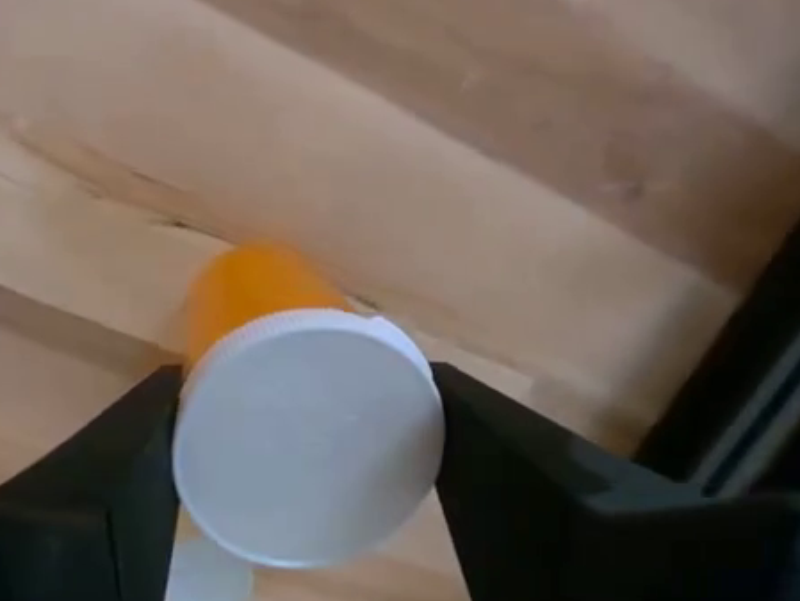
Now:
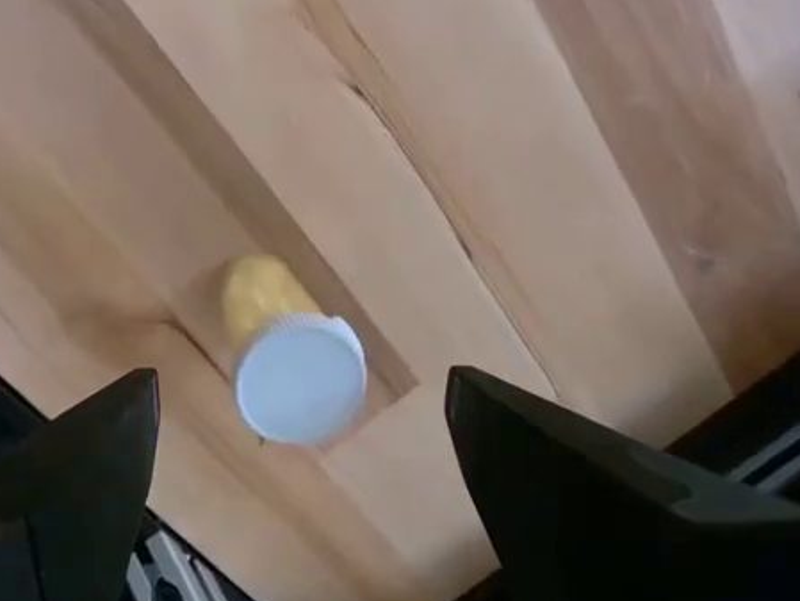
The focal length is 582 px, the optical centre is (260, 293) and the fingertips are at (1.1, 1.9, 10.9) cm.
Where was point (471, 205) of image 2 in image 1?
[348, 263]
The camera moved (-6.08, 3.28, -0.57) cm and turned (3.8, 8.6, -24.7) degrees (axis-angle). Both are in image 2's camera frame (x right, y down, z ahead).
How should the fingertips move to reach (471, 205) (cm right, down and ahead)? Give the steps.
Match in image 1: (348, 263)
Lens distortion: small
Corrected for the turn = (348, 263) rotated by (-3.8, -8.6, 24.7) degrees = (259, 321)
Shift in x = 259 - 471 = -212 px
Pixels from centre = 259 - 260 = -1 px
Depth = (focal length * move right - pixels from centre * move ahead) / shift = (582 * (-6.08) - (-1) * (-0.57)) / (-212) = (-3538.56 - 0.57) / (-212) = -3539.13 / (-212) = 16.7 cm
Right of the camera = (x - centre x) * depth / focal length = (471 - 260) * 16.7 / 582 = 6.1 cm
Down from the camera = (y - centre y) * depth / focal length = (205 - 293) * 16.7 / 582 = -2.5 cm
From the fingertips = (right, down, depth) - fingertips = (6.1, -2.5, 16.7) - (1.1, 1.9, 10.9) = (5.0, -4.4, 5.8) cm
Between the fingers? no
